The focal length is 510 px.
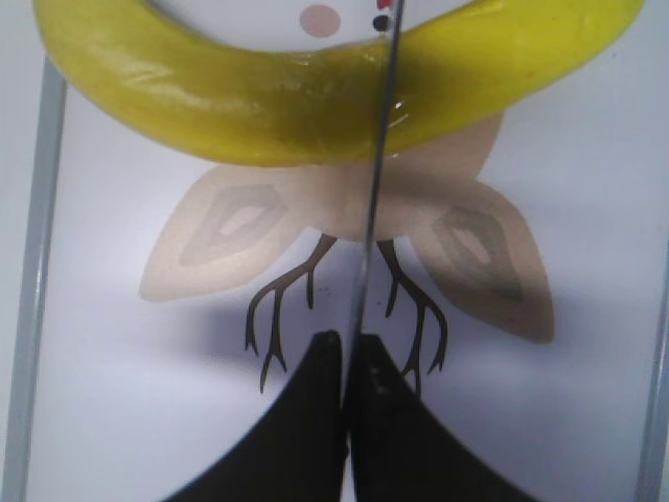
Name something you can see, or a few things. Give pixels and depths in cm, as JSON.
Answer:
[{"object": "banana", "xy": [209, 99], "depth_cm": 13.7}]

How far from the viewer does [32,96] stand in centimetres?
16.8

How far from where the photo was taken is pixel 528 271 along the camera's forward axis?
17.5cm

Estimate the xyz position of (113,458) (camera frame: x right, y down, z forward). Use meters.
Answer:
(-0.075, 0.074, 0.172)

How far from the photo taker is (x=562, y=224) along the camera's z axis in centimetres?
17.5

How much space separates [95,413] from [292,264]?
8.1 centimetres

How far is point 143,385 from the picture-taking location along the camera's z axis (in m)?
0.171

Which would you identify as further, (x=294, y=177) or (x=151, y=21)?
(x=294, y=177)

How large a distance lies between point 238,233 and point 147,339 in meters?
0.046

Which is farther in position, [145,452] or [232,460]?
[145,452]

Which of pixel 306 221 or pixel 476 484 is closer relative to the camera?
pixel 476 484

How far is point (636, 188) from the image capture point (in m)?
0.176

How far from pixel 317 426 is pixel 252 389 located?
0.100 metres

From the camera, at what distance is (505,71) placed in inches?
5.60

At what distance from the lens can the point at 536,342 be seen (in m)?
0.177

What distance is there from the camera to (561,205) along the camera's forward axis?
175 mm

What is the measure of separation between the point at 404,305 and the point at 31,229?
0.407ft

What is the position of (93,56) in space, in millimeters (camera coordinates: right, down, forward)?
(-66, -48, 140)
